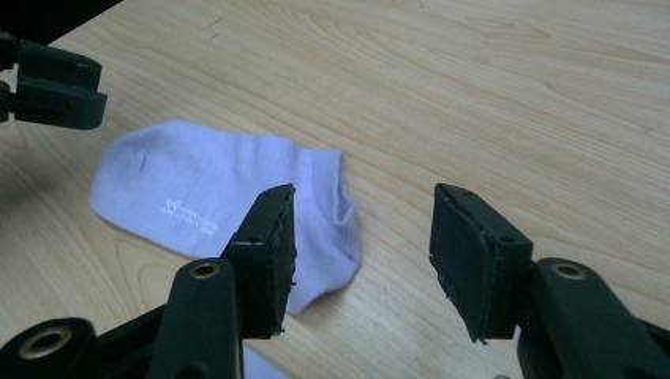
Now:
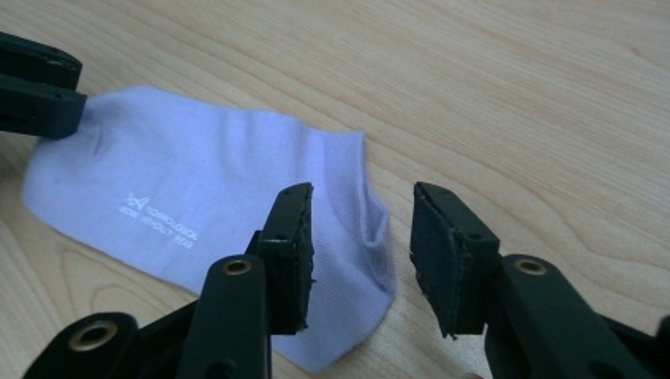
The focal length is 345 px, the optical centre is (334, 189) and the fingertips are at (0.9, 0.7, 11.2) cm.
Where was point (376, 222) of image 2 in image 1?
[345, 210]
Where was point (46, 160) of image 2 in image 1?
[107, 175]
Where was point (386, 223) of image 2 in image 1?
[353, 211]
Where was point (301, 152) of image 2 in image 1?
[294, 165]
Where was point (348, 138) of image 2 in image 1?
[329, 154]
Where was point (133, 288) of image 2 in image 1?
[169, 265]
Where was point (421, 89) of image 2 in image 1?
[387, 117]
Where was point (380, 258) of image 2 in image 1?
[346, 233]
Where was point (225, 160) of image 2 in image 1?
[238, 172]
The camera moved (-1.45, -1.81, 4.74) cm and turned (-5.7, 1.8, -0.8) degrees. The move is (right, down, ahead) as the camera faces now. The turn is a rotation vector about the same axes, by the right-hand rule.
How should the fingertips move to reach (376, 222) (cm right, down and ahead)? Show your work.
Match in image 1: (345, 210)
Lens distortion: small
Without the rotation = (345, 210) rotated by (5.7, -1.8, 0.8) degrees = (334, 176)
Parallax in y = 176 - 222 = -46 px
Pixels from centre = 176 - 189 = -13 px
Depth = (focal length × move down - pixels from centre × move ahead) / parallax = (345 × (-1.81) - (-13) × 4.74) / (-46) = (-624.45 - (-61.62)) / (-46) = -562.83 / (-46) = 12.2 cm
Right of the camera = (x - centre x) × depth / focal length = (376 - 334) × 12.2 / 345 = 1.5 cm
Down from the camera = (y - centre y) × depth / focal length = (222 - 189) × 12.2 / 345 = 1.2 cm
From the fingertips = (right, down, depth) - fingertips = (1.5, 1.2, 12.2) - (0.9, 0.7, 11.2) = (0.6, 0.5, 1.0) cm
Is that point where the fingertips would close? maybe
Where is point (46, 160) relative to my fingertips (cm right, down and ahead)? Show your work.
Match in image 1: (107, 175)
Lens distortion: small
Without the rotation = (107, 175) rotated by (5.7, -1.8, 0.8) degrees = (89, 136)
Parallax in x = 89 - 46 = 43 px
Pixels from centre = 89 - 334 = -245 px
Depth = (focal length × move right - pixels from centre × move ahead) / parallax = (345 × (-1.45) - (-245) × 4.74) / 43 = (-500.25 - (-1161.3)) / 43 = 661.05 / 43 = 15.4 cm
Right of the camera = (x - centre x) × depth / focal length = (46 - 334) × 15.4 / 345 = -12.9 cm
Down from the camera = (y - centre y) × depth / focal length = (160 - 189) × 15.4 / 345 = -1.3 cm
From the fingertips = (right, down, depth) - fingertips = (-12.9, -1.3, 15.4) - (0.9, 0.7, 11.2) = (-13.8, -2.0, 4.2) cm
Is that point where the fingertips would close? no
